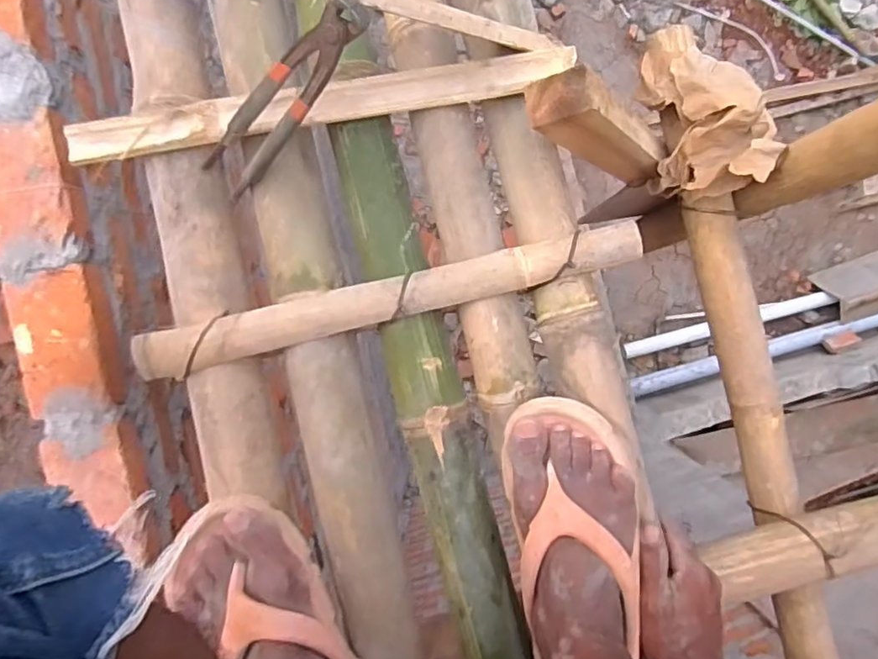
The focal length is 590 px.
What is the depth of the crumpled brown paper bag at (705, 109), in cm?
64.6
